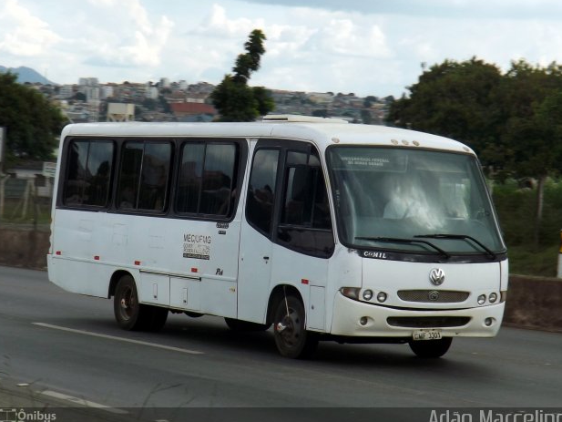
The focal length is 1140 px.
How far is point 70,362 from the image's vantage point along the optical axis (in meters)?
11.4

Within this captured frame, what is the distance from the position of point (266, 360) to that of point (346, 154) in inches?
90.7

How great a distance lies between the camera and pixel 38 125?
7633cm

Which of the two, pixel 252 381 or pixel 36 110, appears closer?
pixel 252 381

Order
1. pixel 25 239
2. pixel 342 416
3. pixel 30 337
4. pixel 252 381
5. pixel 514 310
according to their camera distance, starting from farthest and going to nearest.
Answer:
1. pixel 25 239
2. pixel 514 310
3. pixel 30 337
4. pixel 252 381
5. pixel 342 416

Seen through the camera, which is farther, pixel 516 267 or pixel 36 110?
pixel 36 110

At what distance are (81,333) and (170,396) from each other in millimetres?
5073

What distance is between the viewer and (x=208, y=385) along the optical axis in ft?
32.8

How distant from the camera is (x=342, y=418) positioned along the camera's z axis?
843 cm

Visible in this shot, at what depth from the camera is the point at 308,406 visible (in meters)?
8.97

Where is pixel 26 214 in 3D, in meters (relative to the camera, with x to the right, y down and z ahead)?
(-6.65, 0.10, 29.71)

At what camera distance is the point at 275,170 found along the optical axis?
1219 cm

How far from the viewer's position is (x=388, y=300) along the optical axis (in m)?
10.9

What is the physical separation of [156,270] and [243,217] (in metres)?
1.88

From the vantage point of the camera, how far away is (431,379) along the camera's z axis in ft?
35.0

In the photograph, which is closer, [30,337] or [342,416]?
[342,416]

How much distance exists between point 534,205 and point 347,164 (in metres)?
9.03

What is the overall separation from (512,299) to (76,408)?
10351 millimetres

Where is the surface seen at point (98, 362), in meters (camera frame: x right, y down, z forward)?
(-1.84, 1.53, 11.46)

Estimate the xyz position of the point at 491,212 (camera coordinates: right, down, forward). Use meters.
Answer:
(2.20, 0.02, 11.87)

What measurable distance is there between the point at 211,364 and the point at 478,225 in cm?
307

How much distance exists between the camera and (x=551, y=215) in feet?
65.4

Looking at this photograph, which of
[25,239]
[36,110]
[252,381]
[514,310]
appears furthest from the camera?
[36,110]
